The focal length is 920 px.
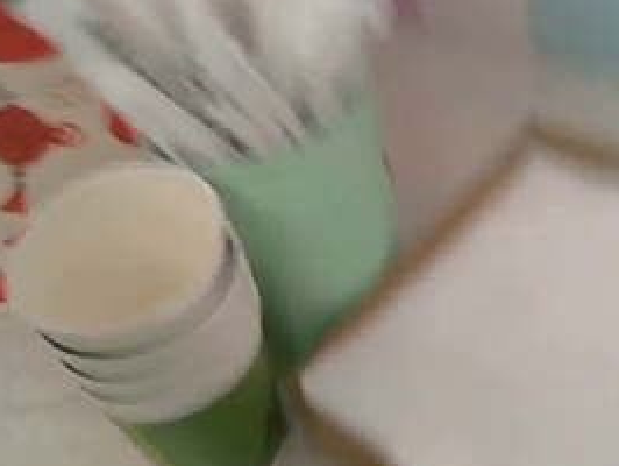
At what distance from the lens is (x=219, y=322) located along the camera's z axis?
0.351 metres

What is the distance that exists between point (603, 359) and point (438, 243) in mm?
109

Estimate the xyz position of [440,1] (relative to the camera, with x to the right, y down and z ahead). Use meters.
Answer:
(0.092, -0.159, 0.659)

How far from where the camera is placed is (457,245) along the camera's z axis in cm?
47.4

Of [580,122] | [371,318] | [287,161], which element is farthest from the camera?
[580,122]

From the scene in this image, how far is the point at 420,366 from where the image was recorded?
1.390ft

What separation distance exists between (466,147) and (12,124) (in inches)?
10.65

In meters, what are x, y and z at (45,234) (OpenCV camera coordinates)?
(-0.106, 0.001, 0.377)

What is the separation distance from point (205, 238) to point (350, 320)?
10.6 centimetres

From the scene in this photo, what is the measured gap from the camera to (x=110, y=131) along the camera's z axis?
19.15 inches

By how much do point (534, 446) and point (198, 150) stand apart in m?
0.187

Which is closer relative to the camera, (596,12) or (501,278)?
(501,278)

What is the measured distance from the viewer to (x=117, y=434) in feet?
1.604

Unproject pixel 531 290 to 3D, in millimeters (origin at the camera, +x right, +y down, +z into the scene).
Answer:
(108, 28, 442)

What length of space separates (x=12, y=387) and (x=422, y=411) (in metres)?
0.255

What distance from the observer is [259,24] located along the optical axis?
0.396 m

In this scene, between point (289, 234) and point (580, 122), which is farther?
point (580, 122)

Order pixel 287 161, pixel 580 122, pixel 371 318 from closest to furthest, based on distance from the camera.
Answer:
pixel 287 161
pixel 371 318
pixel 580 122

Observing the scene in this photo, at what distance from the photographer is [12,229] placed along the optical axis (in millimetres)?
521

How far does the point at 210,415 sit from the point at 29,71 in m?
0.195

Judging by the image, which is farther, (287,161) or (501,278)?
(501,278)

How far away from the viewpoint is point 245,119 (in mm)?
357

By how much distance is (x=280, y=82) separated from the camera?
36.0 cm
